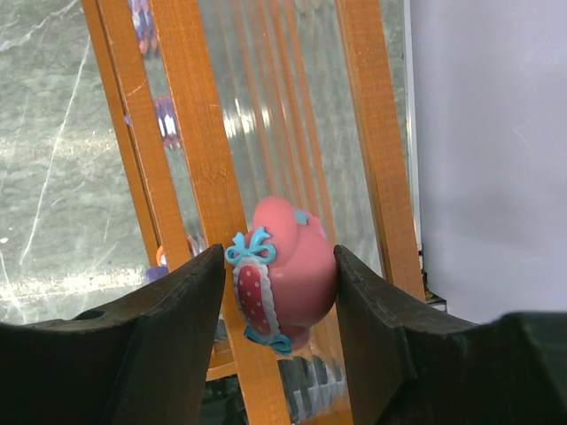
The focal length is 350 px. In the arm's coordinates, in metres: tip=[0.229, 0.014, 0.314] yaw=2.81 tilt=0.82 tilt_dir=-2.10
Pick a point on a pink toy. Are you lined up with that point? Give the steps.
Pink toy: pixel (282, 260)
Going straight down, the gripper lands at: (277, 254)
Error right in the picture: about -0.003 m
Error up in the picture: about 0.003 m
Picture right, in the arm's axes = (cos(yaw), sin(yaw)) = (cos(2.81), sin(2.81)) = (-0.946, 0.326)
Picture up, in the arm's axes = (-sin(yaw), cos(yaw)) = (-0.326, -0.946)
Move = error right * picture right + error up * picture up = -0.003 * (-0.946, 0.326) + 0.003 * (-0.326, -0.946) = (0.002, -0.004) m
Goal = tip + move = (0.229, 0.014) + (0.002, -0.004) = (0.231, 0.010) m
Distance to move = sqrt(0.002^2 + (-0.004)^2) = 0.004 m
Lined up (within 0.02 m)? 0.004 < 0.02, so yes
